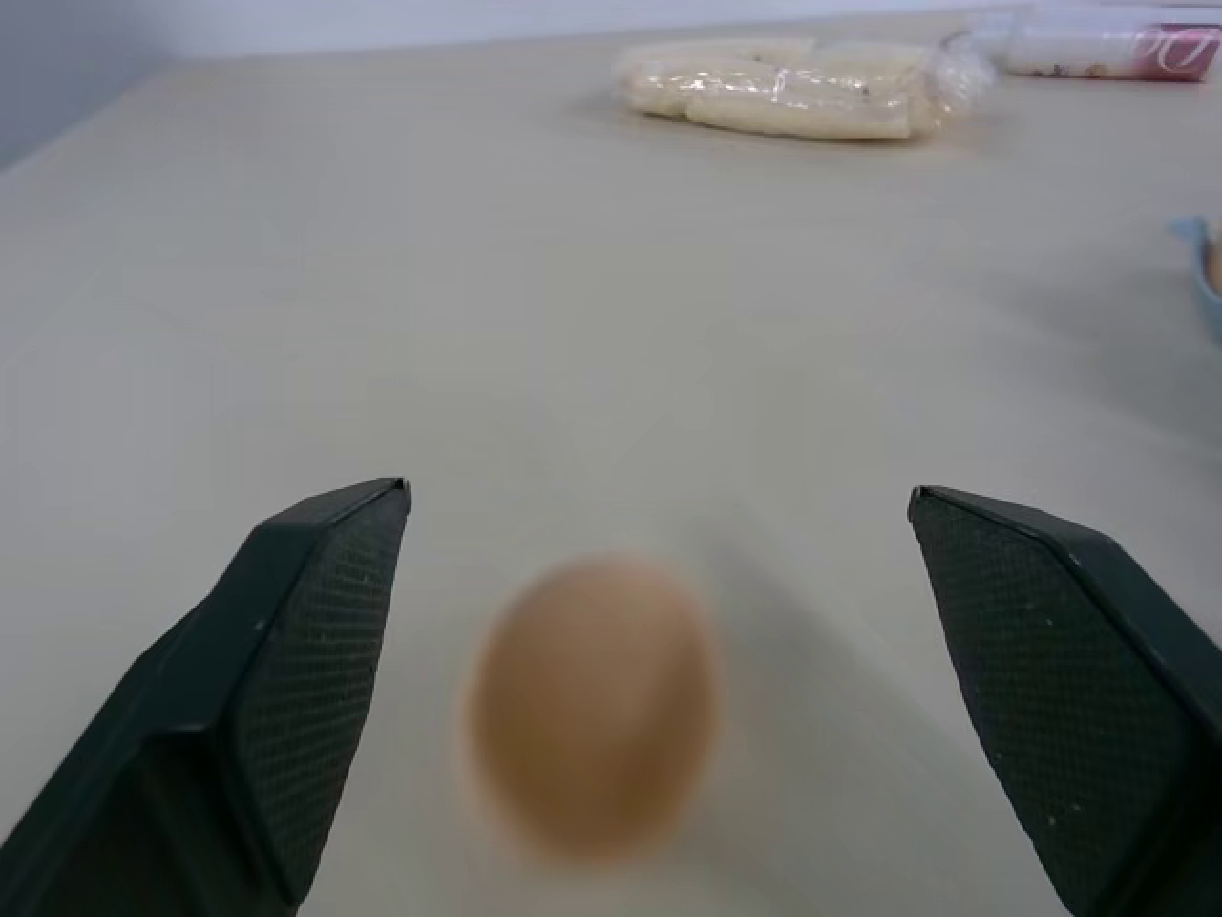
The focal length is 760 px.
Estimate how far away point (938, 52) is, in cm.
35.9
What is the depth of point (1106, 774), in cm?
6.4
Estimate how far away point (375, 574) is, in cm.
8.9
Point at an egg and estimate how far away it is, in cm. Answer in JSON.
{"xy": [592, 696], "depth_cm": 12.0}
